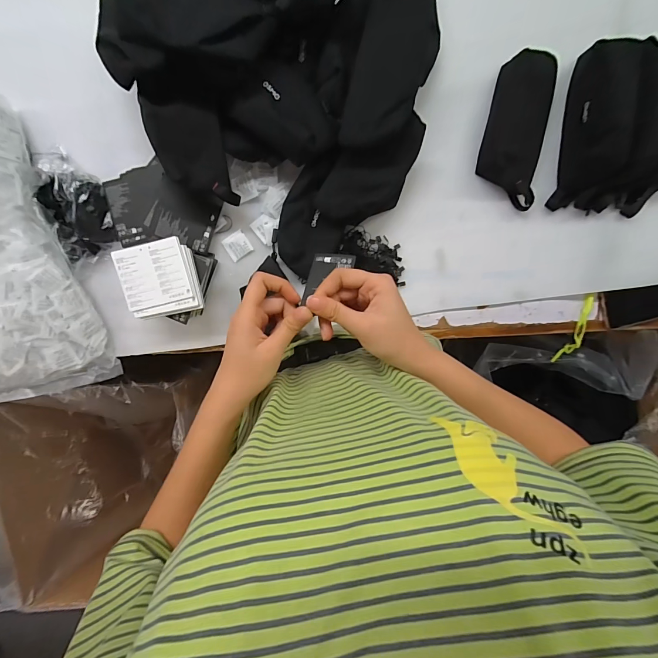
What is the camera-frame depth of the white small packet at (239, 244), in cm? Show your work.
Edge pixels: (230, 234), (245, 256)
Physical size across the line of sight ≈ 4.4 cm
Apparent size = √((245 - 230)² + (256 - 234)²) = 27 px
Focal length ≈ 330 px
Distance from the camera = focal length × physical size / apparent size = 330 × 4.4 / 27 = 53.8 cm
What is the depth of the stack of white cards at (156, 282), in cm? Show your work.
Edge pixels: (121, 287), (196, 270)
Physical size across the line of sight ≈ 11.5 cm
Apparent size = √((196 - 121)² + (287 - 270)²) = 77 px
Distance from the camera = focal length × physical size / apparent size = 330 × 11.5 / 77 = 49.3 cm
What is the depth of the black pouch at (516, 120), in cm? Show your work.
Edge pixels: (544, 50), (514, 207)
Physical size across the line of sight ≈ 24.0 cm
Apparent size = √((544 - 514)² + (207 - 50)²) = 160 px
Distance from the camera = focal length × physical size / apparent size = 330 × 24.0 / 160 = 49.5 cm
